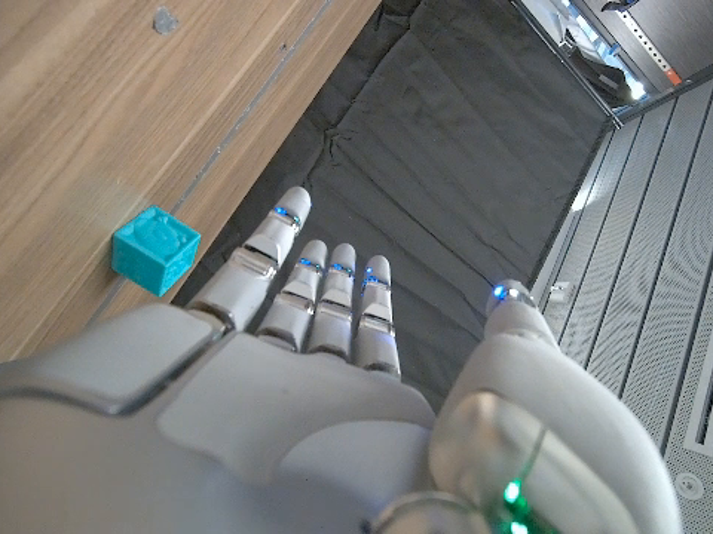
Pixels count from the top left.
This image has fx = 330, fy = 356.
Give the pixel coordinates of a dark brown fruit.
no dark brown fruit in view
Tell me how far into the scene the point at <688, 488> sits, measured from the camera. Use millimeters. Digits only.
950
